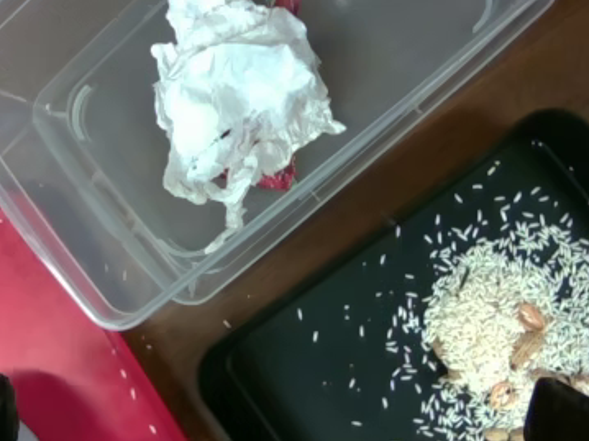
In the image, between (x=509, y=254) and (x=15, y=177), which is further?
(x=509, y=254)

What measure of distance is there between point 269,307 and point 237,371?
49 mm

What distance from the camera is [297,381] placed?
0.352 meters

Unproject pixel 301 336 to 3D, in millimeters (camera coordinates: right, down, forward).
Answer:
(4, 76, 351)

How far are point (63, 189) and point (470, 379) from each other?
28.0 cm

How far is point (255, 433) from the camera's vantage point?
0.350 metres

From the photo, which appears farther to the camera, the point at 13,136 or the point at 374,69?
the point at 374,69

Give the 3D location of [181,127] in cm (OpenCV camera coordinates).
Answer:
(-6.7, -5.6, 31.3)

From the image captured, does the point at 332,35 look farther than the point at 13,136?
Yes

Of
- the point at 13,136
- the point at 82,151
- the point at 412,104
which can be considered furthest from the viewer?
the point at 82,151

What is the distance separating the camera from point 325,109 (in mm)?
335

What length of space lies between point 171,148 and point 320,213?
105mm

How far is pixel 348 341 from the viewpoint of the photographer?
34.8 cm

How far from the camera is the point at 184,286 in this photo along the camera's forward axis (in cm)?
26.2

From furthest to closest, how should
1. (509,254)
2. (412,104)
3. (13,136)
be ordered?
1. (509,254)
2. (13,136)
3. (412,104)

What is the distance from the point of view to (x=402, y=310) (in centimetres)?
34.4

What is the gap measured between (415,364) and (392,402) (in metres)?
0.028

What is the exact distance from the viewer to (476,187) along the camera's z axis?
340 mm

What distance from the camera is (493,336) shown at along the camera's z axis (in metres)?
0.336

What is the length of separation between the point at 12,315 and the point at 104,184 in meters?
0.117

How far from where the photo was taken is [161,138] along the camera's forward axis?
1.184 ft

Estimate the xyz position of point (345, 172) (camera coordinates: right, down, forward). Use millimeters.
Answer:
(33, -31, 345)

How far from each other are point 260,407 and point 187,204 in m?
0.144
